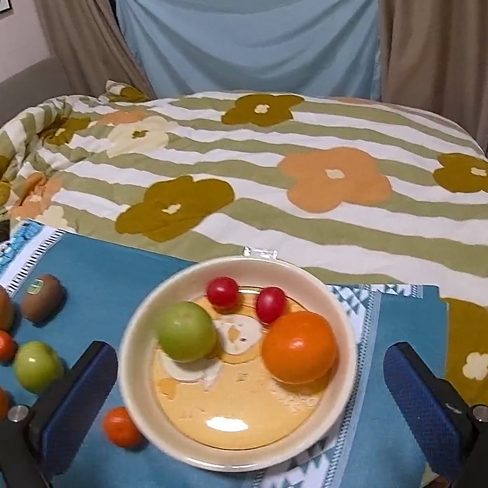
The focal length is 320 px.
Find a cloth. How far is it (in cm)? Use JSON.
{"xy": [295, 29], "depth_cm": 113.9}
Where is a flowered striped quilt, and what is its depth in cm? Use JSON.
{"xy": [357, 191], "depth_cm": 70.7}
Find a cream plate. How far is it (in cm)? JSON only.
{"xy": [252, 272], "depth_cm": 31.5}
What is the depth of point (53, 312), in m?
0.34
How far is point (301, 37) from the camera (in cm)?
116.0
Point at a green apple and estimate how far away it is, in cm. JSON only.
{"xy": [187, 335], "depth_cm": 25.0}
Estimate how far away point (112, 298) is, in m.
0.35
